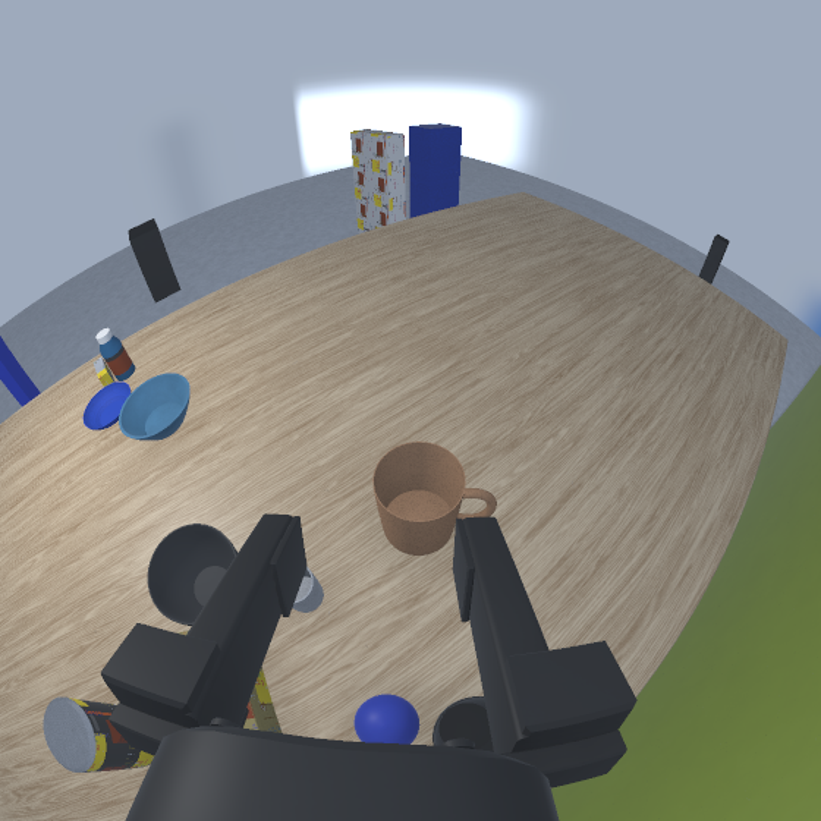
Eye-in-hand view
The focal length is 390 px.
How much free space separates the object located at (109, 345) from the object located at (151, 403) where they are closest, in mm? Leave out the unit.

108

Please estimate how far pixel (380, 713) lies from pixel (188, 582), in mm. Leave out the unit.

254

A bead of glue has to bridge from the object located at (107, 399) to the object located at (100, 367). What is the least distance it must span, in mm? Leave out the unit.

14

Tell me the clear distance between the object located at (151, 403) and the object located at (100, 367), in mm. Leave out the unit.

108

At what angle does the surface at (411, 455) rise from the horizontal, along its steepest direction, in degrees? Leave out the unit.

89

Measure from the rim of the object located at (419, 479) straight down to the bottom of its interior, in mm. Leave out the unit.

92

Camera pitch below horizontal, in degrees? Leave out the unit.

50

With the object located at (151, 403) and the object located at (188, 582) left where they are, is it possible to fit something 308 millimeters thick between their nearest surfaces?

no

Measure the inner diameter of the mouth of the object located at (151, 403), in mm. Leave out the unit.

121

